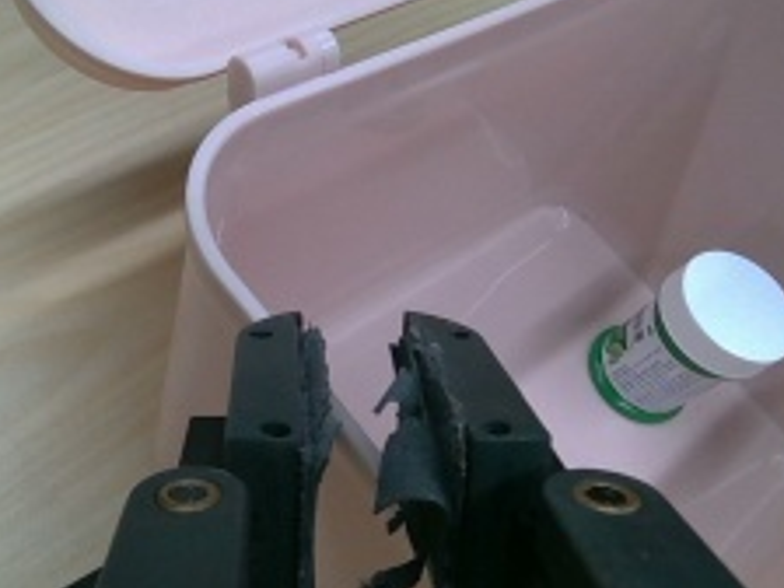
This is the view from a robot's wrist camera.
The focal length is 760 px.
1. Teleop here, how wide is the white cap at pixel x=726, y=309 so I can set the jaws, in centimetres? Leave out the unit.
3.8
